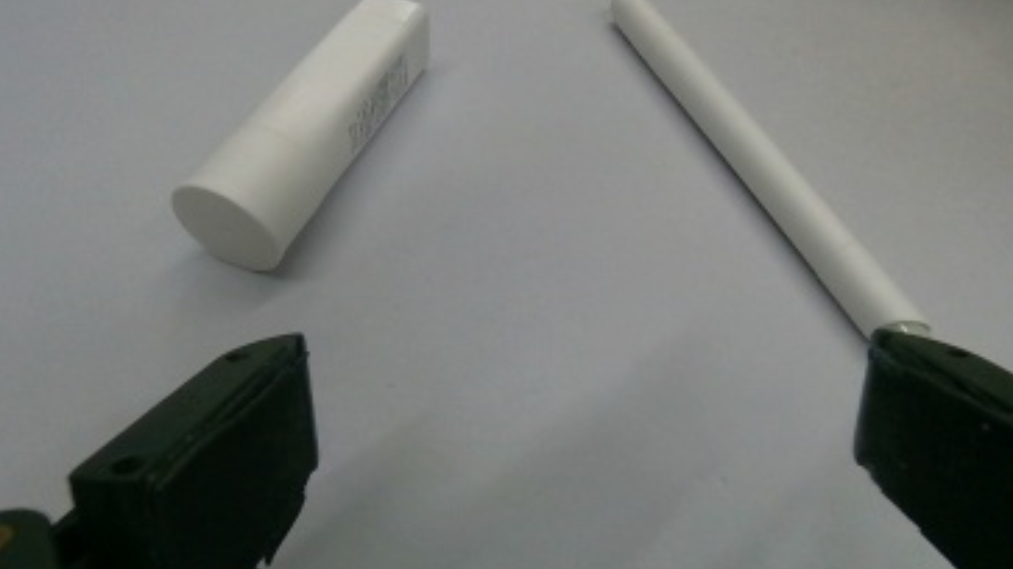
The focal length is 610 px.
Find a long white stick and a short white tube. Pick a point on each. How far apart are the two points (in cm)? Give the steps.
Long white stick: pixel (760, 168), depth ≈ 16.5 cm
Short white tube: pixel (308, 132), depth ≈ 13.8 cm
Offset in the image plane ≈ 11.4 cm
Depth offset = 16.5 - 13.8 = 2.7 cm
Straight-line distance = √(offset in the image plane² + depth offset²) = √(11.4² + 2.7²) = 11.7 cm
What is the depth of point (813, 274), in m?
0.159
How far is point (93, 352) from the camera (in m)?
0.127
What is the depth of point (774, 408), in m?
0.137
